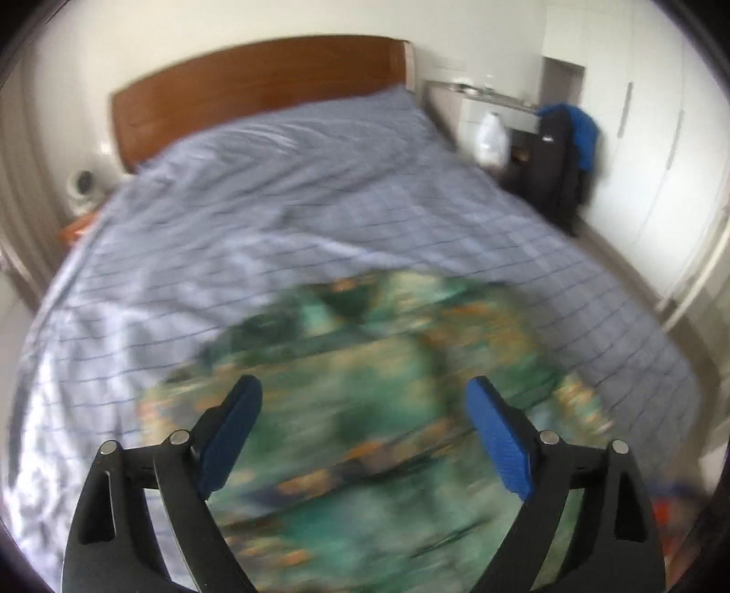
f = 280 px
Prompt: How far away from the viewer does pixel <458, 458> sit (inches)? A rough figure will do.
Response: About 10 in from the camera.

Prompt: Does pixel <531, 186> lie farther from the camera than pixel <318, 495>? Write 1 for yes and 0 for no.
Response: 1

Prompt: Depth estimate for pixel <536, 410>, please. Measure in inches. A rough figure will do.
Response: I'd say 12 in.

Prompt: Please compute the straight-line distance between pixel <458, 458> and pixel <536, 410>. Measure in inches. A rough figure will do.
Response: roughly 5 in

Prompt: depth of pixel <462, 93>
Measure in inches. A rough figure will do.
Response: Around 50 in.

Prompt: How far back from the lens is pixel <452, 121> (inches)? A rough figure will do.
Response: It's about 54 in away.

Prompt: Give the depth of pixel <430, 488> relative to the camera. Measure in inches. A rough figure will do.
Response: Estimated at 9 in.

